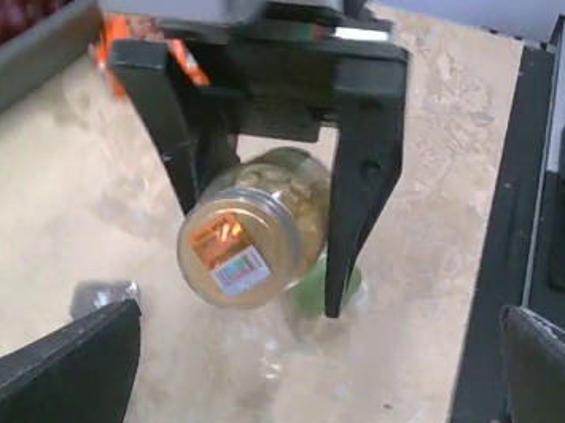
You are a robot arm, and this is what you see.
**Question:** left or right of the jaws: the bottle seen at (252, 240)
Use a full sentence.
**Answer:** Relative to the end effector, the bottle seen at (252, 240) falls on the left.

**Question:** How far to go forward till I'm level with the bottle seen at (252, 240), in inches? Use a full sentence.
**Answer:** The remaining forward travel before the fingers are even with the bottle seen at (252, 240) is 1.9in.

